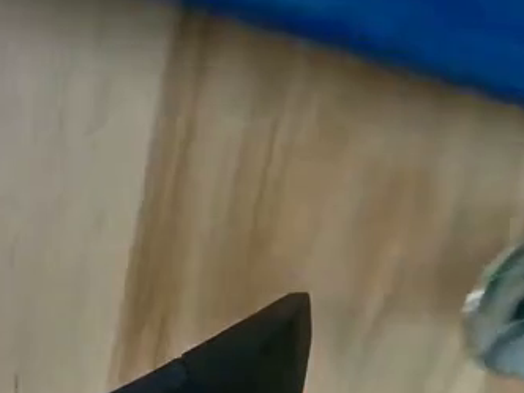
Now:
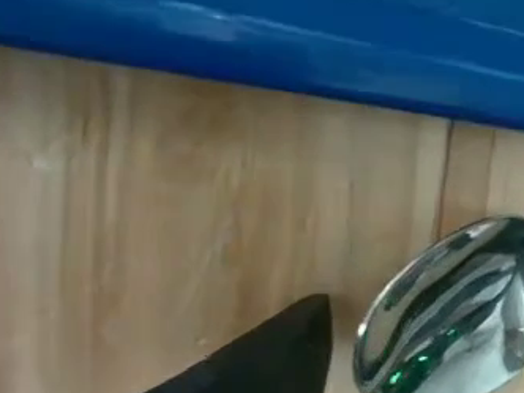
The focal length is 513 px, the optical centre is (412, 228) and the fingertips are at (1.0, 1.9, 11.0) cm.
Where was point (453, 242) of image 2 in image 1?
out of view
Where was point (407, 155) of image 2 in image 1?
[517, 149]
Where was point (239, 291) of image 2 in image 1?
[360, 254]
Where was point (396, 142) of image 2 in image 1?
[510, 137]
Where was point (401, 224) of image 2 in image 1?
[503, 211]
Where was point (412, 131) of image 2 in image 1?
out of view
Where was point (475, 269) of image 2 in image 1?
out of view
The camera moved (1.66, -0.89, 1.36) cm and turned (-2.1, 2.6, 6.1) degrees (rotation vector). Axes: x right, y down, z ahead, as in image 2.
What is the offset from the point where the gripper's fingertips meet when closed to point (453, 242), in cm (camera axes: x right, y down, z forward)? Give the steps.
In image 1: out of view, so can't triangulate
Depth: about 10.4 cm
Right of the camera = (x - centre x) * depth / focal length = (453 - 412) * 10.4 / 513 = 0.8 cm
Down from the camera = (y - centre y) * depth / focal length = (242 - 228) * 10.4 / 513 = 0.3 cm
Offset = (right, down, depth) - fingertips = (0.8, 0.3, 10.4) - (1.0, 1.9, 11.0) = (-0.2, -1.6, -0.6) cm
Is that point where the fingertips would close? maybe
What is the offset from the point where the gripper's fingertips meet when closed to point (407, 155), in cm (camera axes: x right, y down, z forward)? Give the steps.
In image 1: (517, 149)
Lens distortion: small
Without the rotation = (517, 149) rotated by (2.1, -2.6, -6.1) degrees = (484, 121)
Parallax in x = 484 - 407 = 77 px
Pixels from centre = 484 - 412 = 72 px
Depth = (focal length * move right - pixels from centre * move ahead) / parallax = (513 * 1.66 - 72 * 1.36) / 77 = (851.58 - 97.92) / 77 = 753.66 / 77 = 9.8 cm
Right of the camera = (x - centre x) * depth / focal length = (407 - 412) * 9.8 / 513 = -0.1 cm
Down from the camera = (y - centre y) * depth / focal length = (155 - 228) * 9.8 / 513 = -1.4 cm
Offset = (right, down, depth) - fingertips = (-0.1, -1.4, 9.8) - (1.0, 1.9, 11.0) = (-1.1, -3.3, -1.2) cm
Is that point where the fingertips would close? no
